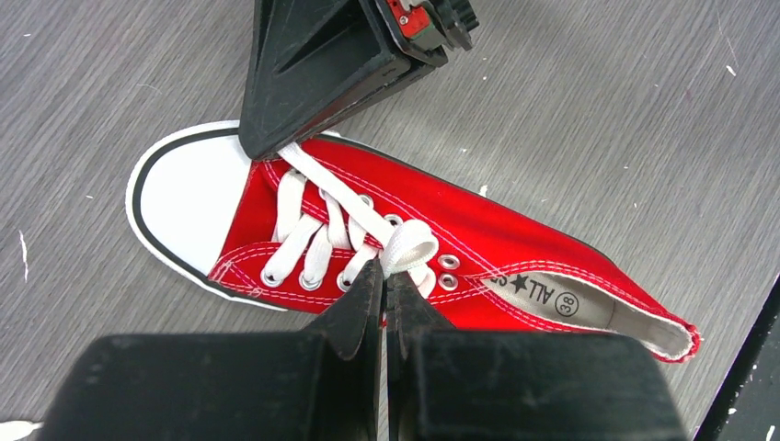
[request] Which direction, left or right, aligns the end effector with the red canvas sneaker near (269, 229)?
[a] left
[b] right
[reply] a
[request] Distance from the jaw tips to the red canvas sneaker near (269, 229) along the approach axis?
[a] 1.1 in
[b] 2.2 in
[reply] a
